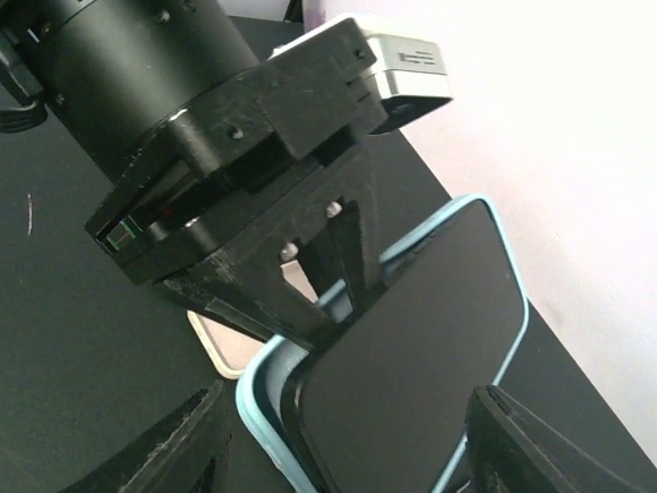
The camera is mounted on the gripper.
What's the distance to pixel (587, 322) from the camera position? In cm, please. 49.7
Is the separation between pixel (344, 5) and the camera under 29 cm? no
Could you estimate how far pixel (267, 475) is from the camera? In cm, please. 31.1
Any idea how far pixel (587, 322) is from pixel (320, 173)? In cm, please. 48.9
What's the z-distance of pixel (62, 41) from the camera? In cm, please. 10.4
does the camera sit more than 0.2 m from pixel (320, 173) no
